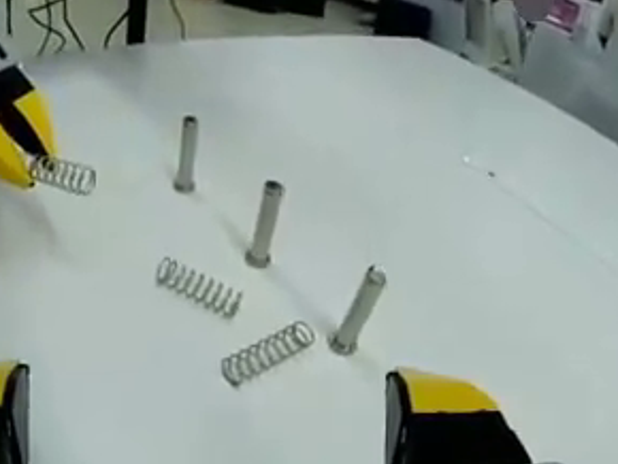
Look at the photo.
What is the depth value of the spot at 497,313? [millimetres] 312 millimetres or so.
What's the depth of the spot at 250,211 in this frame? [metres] About 0.336 metres from the camera.
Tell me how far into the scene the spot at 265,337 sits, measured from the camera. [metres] Depth: 0.248 metres.
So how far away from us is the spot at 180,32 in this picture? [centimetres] That's 320.4 centimetres.
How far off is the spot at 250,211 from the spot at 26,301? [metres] About 0.174 metres.
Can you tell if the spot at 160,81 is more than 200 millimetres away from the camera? Yes
